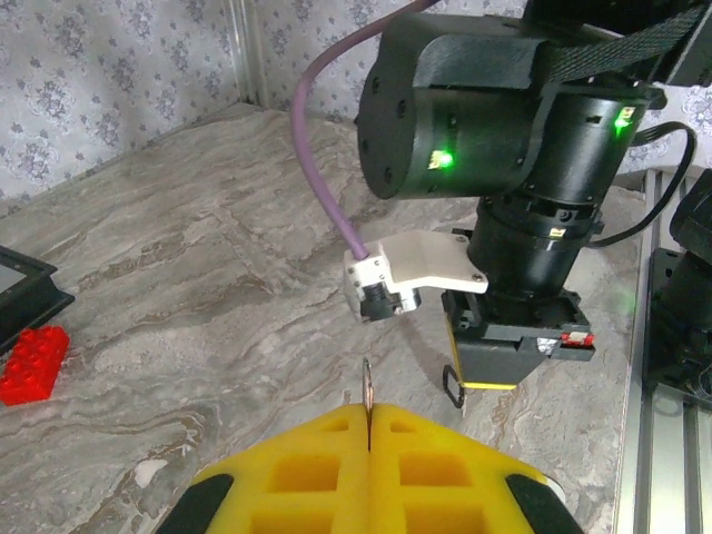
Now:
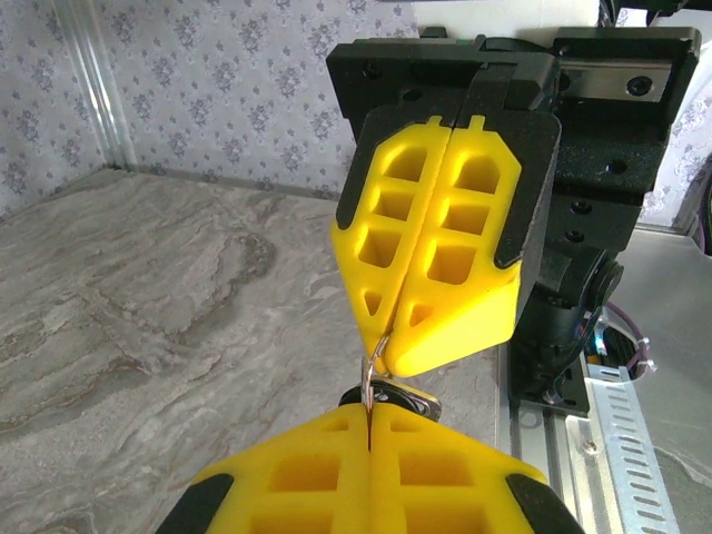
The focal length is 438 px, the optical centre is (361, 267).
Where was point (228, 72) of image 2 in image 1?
[367, 7]
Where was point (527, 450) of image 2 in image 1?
[660, 438]
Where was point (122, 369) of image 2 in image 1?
[248, 286]
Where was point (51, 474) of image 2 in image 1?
[186, 366]
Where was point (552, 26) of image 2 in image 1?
out of view
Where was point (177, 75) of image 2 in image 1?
[315, 9]
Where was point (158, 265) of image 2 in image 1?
[284, 195]
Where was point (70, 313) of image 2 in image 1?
[206, 229]
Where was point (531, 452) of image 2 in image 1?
[665, 441]
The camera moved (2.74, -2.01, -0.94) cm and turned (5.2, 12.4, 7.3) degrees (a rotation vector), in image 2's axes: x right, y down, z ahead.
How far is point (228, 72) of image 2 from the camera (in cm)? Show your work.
In image 1: (367, 7)
Lens distortion: small
Without the rotation = (367, 7) rotated by (-5.2, -12.4, -7.3) degrees = (243, 59)
Shift in x = 243 - 228 = 15 px
Pixels from centre = 243 - 361 = -118 px
Depth = (focal length * move right - pixels from centre * move ahead) / shift = (438 * 2.74 - (-118) * (-0.94)) / 15 = (1200.12 - 110.92) / 15 = 1089.2 / 15 = 72.6 cm
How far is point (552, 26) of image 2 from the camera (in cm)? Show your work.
In image 1: out of view, so can't triangulate
Depth by eye: about 12.3 cm
